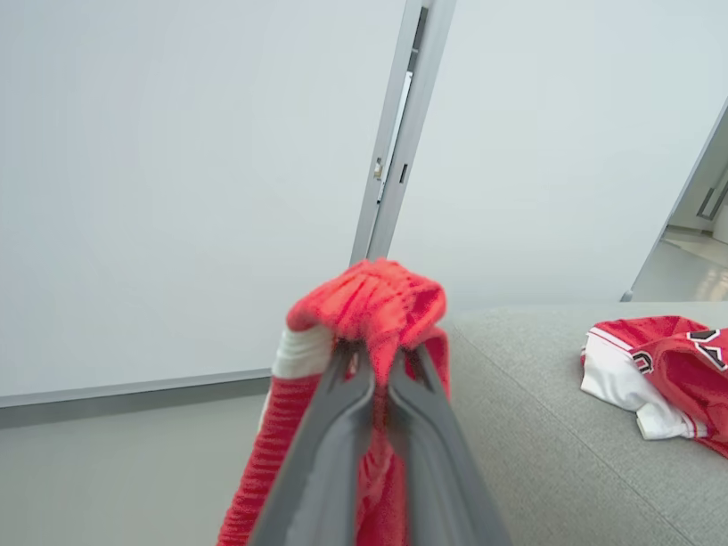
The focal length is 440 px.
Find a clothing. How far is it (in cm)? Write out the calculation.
Location: (708, 394)
Edges: (681, 436), (711, 329)
Apparent span = √((711 - 681)² + (436 - 329)²) = 111 px
Physical span ≈ 11.1 cm
Distance from the camera = focal length × physical span / apparent span = 440 × 11.1 / 111 = 44.0 cm
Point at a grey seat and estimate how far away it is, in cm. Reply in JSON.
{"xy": [681, 545], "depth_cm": 36.0}
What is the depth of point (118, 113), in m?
0.535
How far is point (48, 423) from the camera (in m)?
0.696
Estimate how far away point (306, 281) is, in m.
0.782
